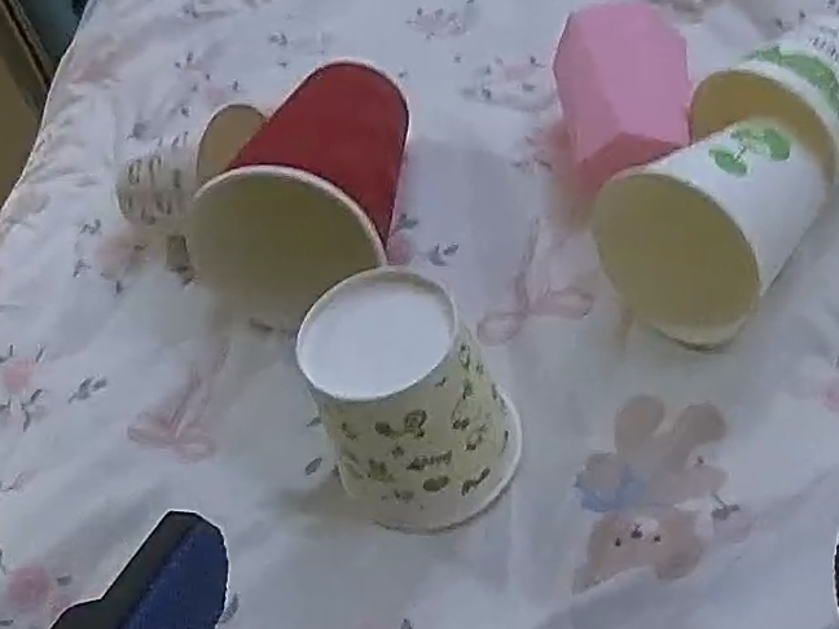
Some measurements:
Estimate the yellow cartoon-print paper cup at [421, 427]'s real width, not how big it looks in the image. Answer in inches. 2.2 in.
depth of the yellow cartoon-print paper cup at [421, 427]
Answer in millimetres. 239 mm.
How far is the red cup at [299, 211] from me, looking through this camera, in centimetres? 29.9 cm.
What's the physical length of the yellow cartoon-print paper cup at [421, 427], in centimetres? 9.1 cm.
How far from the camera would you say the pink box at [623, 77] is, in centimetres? 33.8 cm.
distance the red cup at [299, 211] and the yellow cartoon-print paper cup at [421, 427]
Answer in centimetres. 11.0 cm.
